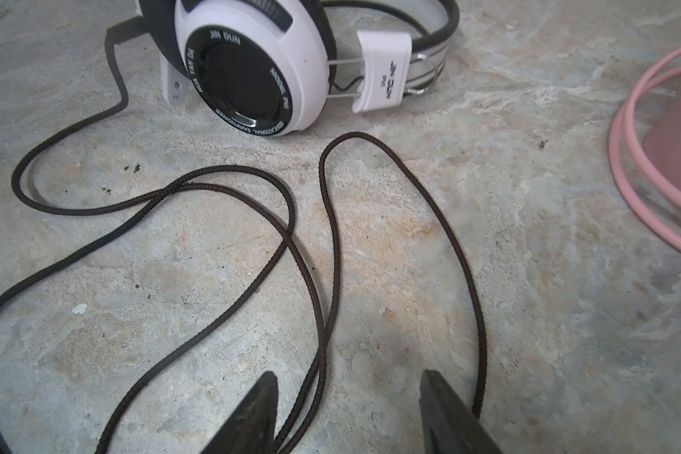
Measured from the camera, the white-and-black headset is one hundred fifty millimetres away.
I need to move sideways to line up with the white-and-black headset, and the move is fifty-eight millimetres to the left.
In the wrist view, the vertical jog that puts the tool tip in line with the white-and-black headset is one hundred fourteen millimetres up.
